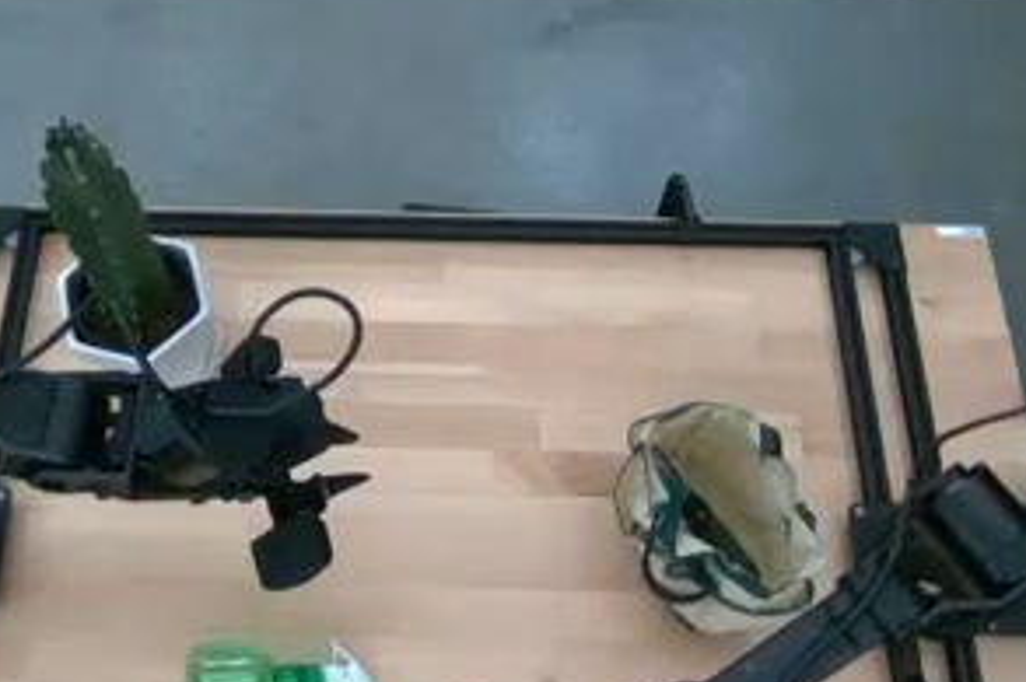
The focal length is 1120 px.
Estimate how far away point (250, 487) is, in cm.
82.0
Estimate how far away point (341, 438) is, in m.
0.902
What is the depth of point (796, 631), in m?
0.680
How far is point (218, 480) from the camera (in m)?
0.796
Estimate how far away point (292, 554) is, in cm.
80.1
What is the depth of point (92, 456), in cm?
74.0
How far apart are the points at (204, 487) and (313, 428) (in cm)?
9.0
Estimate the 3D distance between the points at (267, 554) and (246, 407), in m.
0.144
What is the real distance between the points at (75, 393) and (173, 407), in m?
0.084
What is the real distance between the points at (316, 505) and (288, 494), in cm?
2.2
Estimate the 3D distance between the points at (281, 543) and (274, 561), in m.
0.016
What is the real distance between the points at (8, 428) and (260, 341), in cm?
21.1
